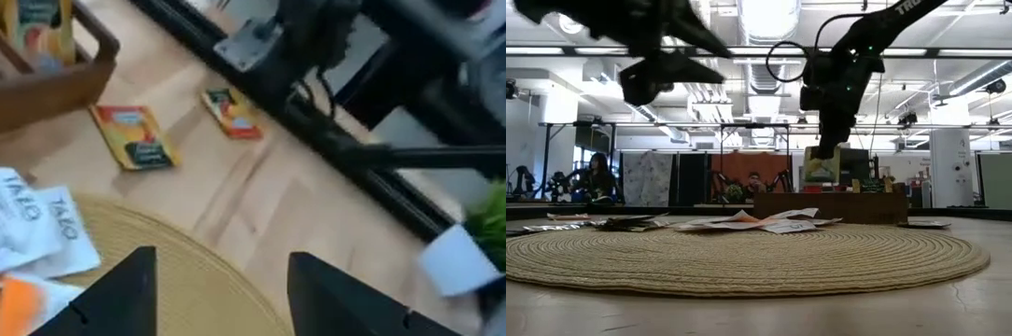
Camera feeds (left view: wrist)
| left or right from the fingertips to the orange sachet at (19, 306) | left |
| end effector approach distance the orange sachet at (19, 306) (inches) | 5.0 |
